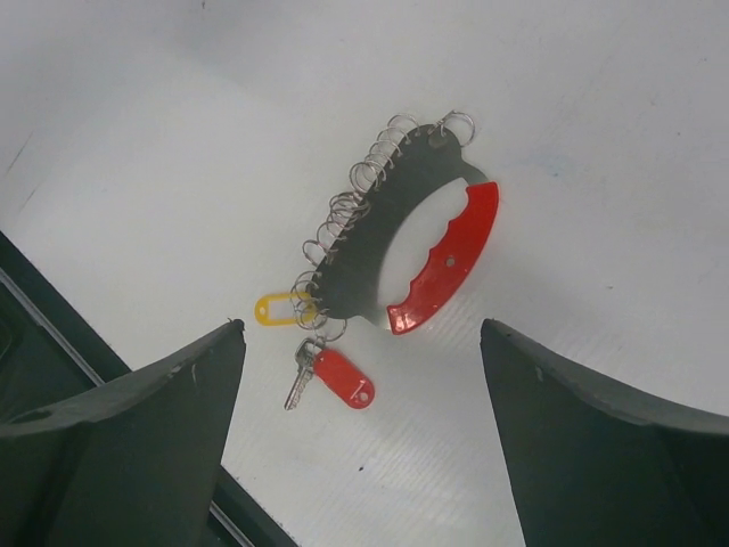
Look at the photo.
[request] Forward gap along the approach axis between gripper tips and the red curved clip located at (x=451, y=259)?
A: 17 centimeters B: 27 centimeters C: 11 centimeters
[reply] C
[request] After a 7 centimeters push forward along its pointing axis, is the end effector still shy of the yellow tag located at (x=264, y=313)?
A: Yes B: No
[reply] A
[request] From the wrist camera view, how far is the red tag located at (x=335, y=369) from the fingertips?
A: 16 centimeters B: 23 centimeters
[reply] A
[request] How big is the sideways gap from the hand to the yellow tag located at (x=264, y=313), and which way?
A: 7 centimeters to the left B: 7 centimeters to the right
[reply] A
